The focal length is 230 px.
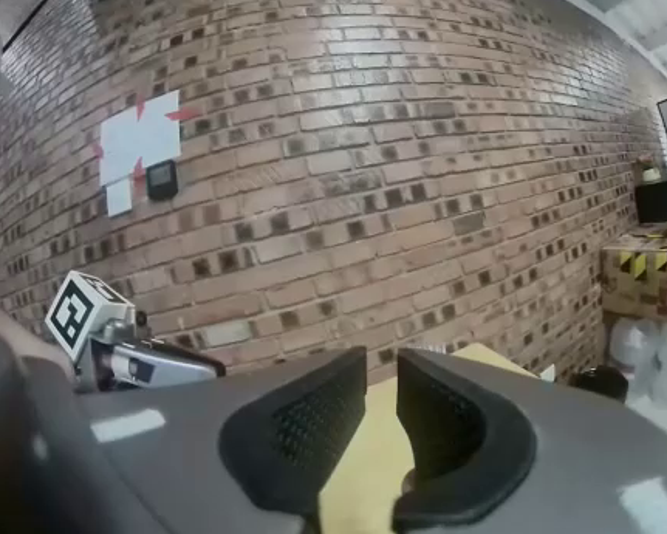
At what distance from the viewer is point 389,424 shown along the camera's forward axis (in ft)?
1.592

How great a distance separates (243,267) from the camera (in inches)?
23.41

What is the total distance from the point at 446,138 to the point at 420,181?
17.1 centimetres

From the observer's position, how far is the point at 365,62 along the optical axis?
0.536 meters

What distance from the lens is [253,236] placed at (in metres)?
0.586

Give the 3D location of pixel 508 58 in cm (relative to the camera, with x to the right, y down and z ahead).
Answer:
(65.4, -81.6, 53.3)

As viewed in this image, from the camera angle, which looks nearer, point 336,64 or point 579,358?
point 336,64

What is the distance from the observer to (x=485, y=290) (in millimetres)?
631

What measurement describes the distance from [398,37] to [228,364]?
1.109 meters

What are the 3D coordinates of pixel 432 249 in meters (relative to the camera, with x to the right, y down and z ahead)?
(0.273, -0.044, 0.609)

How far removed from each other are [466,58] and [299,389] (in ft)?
3.283

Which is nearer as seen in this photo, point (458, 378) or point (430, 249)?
point (458, 378)

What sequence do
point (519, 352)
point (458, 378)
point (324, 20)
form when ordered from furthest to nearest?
point (519, 352)
point (324, 20)
point (458, 378)

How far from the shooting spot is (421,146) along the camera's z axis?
22.57 inches

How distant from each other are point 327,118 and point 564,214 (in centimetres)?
93.0

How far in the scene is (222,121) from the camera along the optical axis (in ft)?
1.798

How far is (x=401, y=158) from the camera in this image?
576 millimetres

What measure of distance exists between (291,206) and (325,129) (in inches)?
8.91

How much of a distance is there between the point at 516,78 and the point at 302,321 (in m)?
1.146

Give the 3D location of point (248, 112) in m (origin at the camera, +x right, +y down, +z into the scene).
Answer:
(-0.245, -0.403, 0.547)

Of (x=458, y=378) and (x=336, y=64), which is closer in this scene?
(x=458, y=378)

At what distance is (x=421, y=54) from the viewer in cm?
53.4

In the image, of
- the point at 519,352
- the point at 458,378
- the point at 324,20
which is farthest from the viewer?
the point at 519,352
